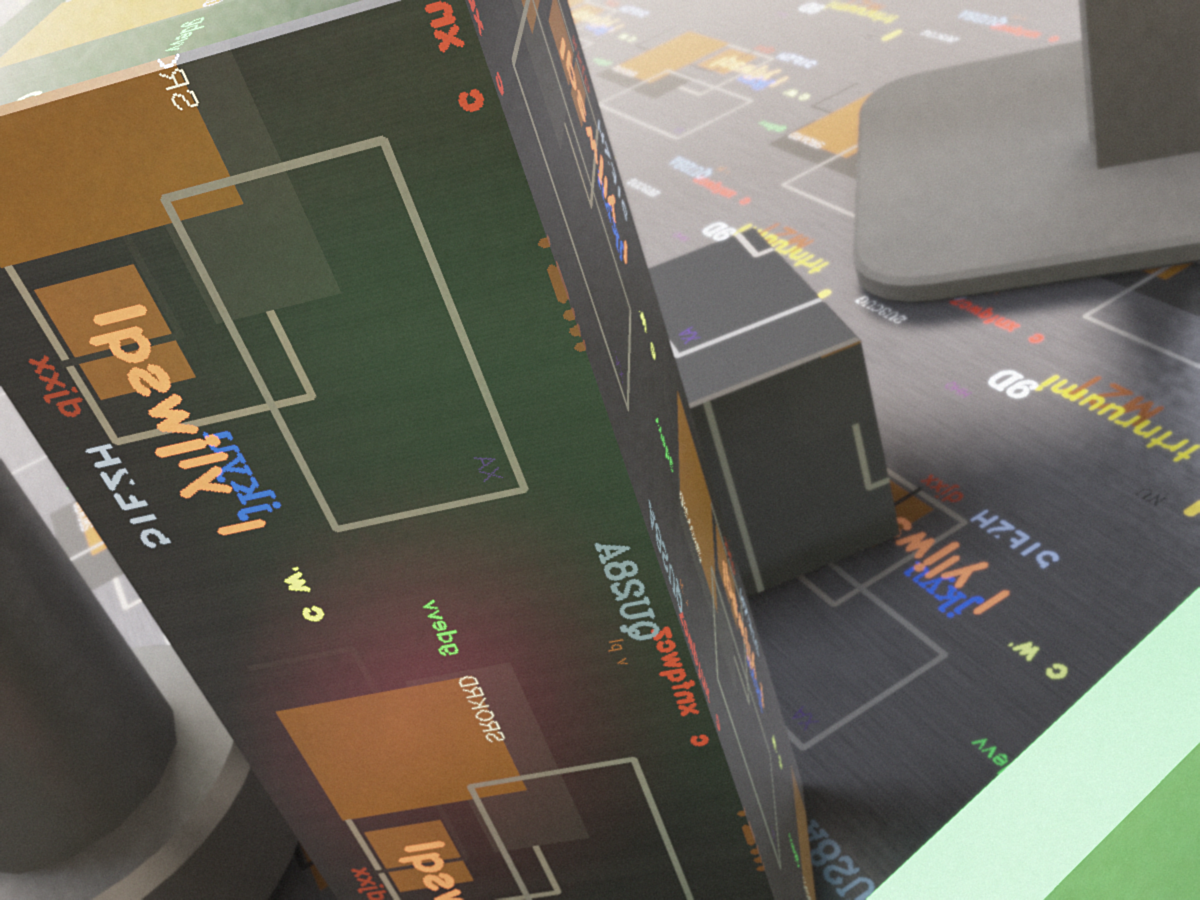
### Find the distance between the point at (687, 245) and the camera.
51.2cm

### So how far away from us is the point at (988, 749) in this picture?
28.7cm

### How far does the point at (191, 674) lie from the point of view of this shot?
18.3cm

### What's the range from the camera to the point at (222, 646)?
17.9cm

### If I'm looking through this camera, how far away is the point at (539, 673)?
18.0cm

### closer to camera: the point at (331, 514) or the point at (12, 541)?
the point at (331, 514)

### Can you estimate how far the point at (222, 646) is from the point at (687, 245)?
35.9cm

